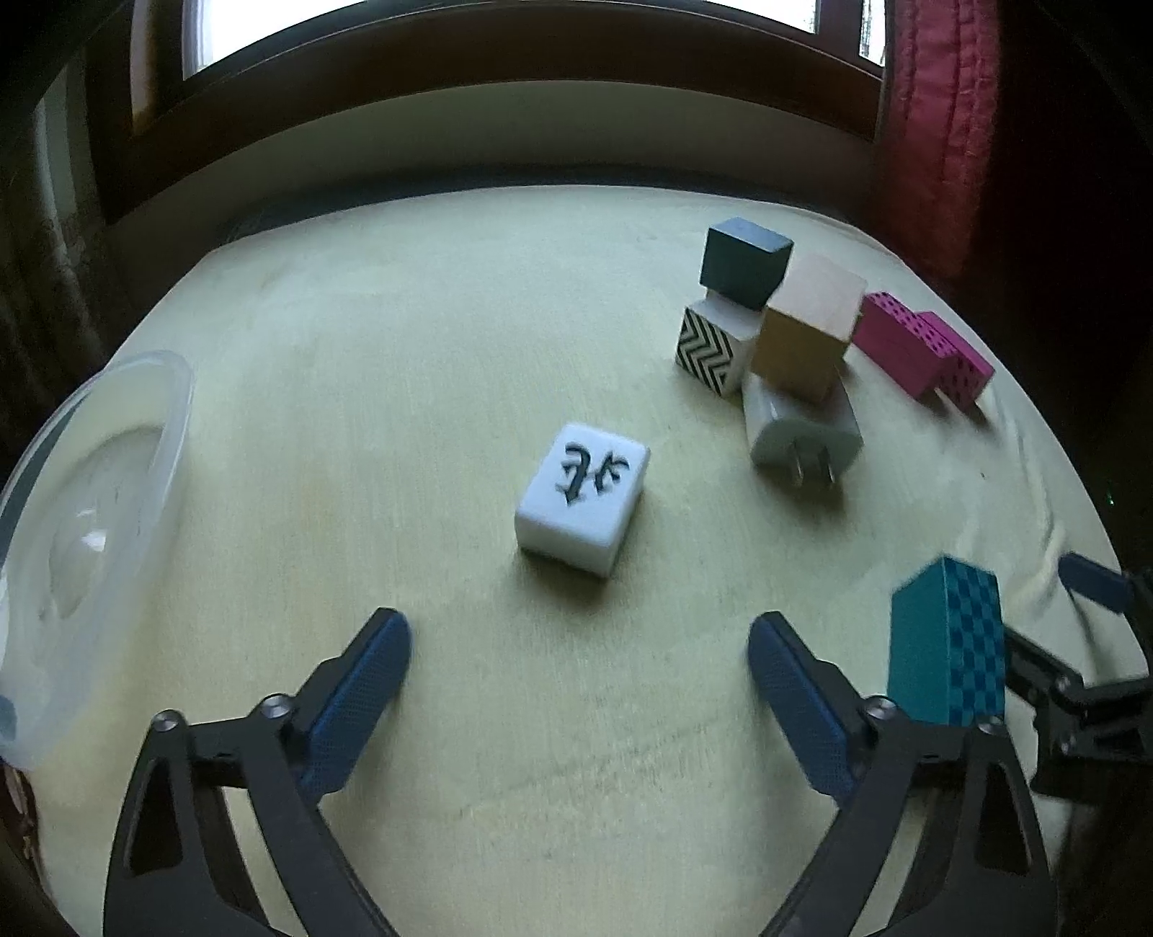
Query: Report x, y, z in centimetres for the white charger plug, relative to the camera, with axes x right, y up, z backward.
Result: [7.1, 2.0, -12.8]
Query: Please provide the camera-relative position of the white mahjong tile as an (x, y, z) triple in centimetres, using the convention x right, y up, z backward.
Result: [0.2, -0.2, -11.4]
